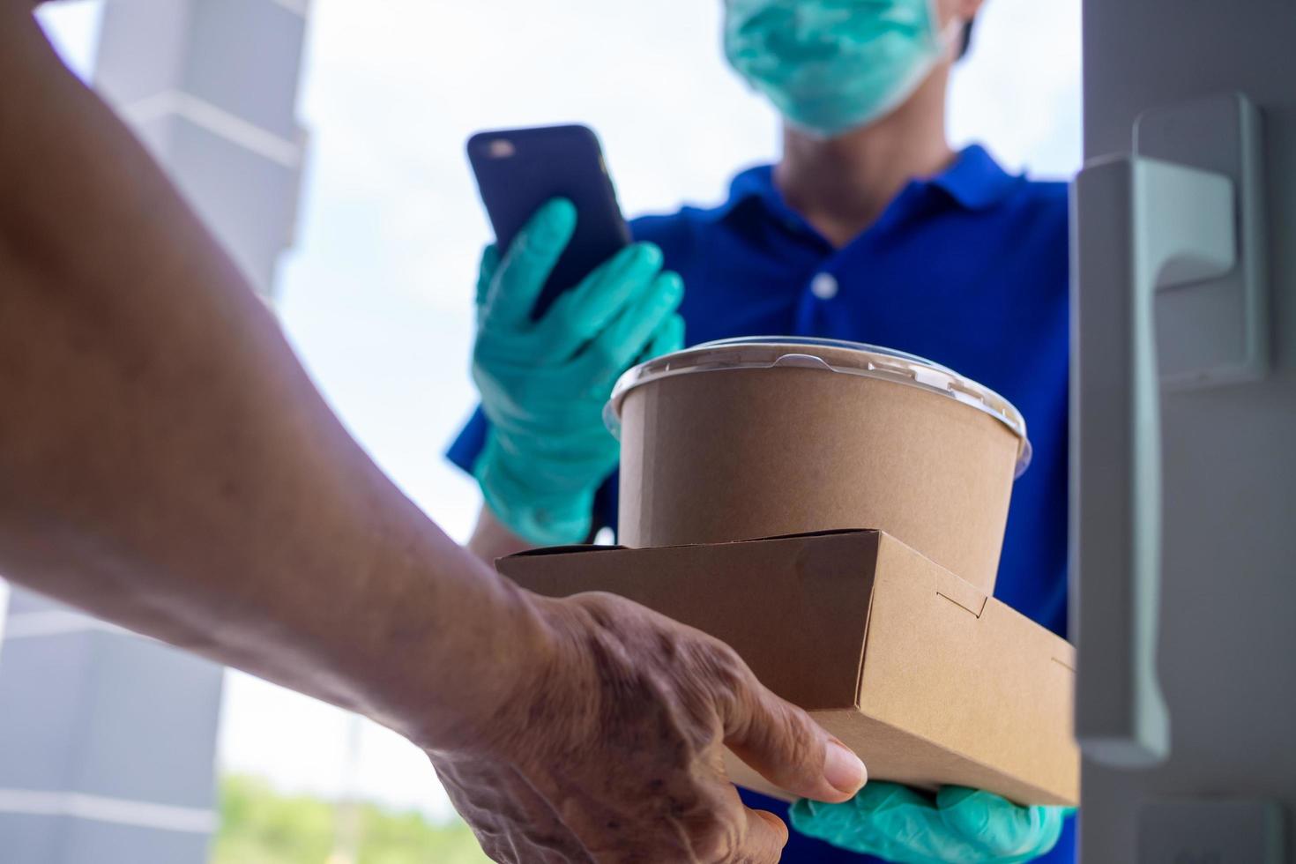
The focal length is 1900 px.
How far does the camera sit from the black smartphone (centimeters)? 92.5
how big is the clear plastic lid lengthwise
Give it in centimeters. 14.5
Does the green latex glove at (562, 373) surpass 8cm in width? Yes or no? yes
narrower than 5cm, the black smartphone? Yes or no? no
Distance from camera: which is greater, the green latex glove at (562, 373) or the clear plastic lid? green latex glove
